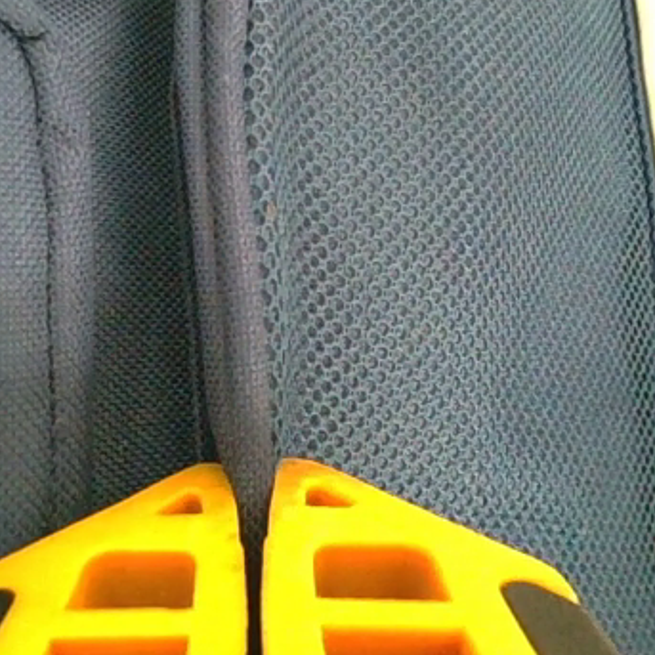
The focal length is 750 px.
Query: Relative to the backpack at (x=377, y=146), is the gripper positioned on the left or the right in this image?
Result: Left.
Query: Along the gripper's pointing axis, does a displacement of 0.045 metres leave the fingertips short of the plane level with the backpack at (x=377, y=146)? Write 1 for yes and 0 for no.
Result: 0
